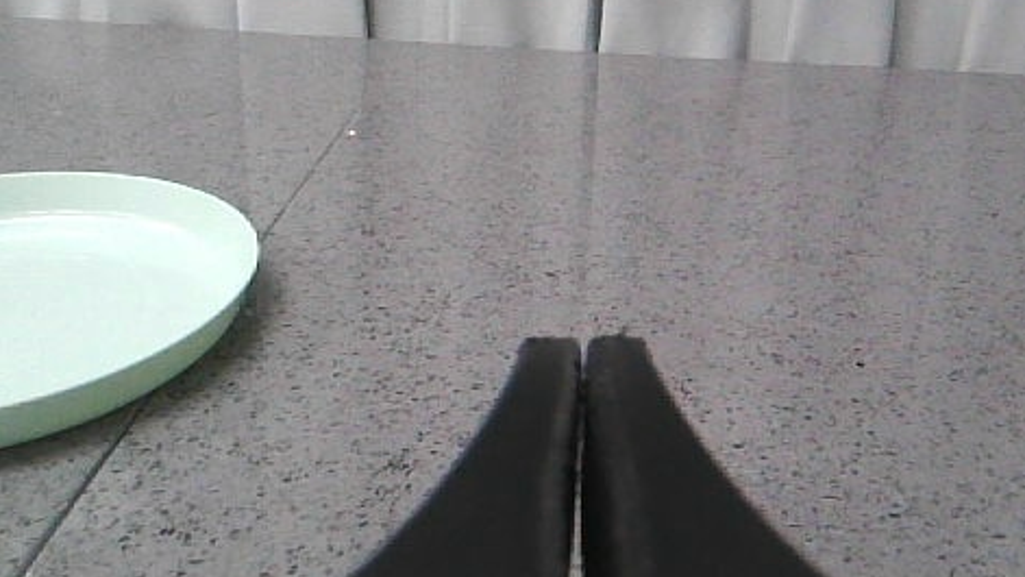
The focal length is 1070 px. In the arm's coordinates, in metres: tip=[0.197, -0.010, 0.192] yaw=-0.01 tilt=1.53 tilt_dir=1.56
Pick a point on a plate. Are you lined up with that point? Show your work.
Plate: pixel (44, 299)
Spot straight below the gripper: below the image
Offset right in the image ≈ -0.153 m
Offset up in the image ≈ 0.178 m
Image right, in the arm's axes = (cos(yaw), sin(yaw)) = (cos(-0.01), sin(-0.01)) = (1.000, -0.010)
Image up, in the arm's axes = (-sin(yaw), cos(yaw)) = (0.010, 1.000)
Move = offset right × image right + offset up × image up = -0.153 × (1.000, -0.010) + 0.178 × (0.010, 1.000) = (-0.151, 0.180) m
Goal = tip + move = (0.197, -0.010) + (-0.151, 0.180) = (0.046, 0.170) m
Length of the move = √((-0.151)² + 0.180²) = 0.235 m
Lined up (within 0.02 m)? 0.235 ≥ 0.02, so no
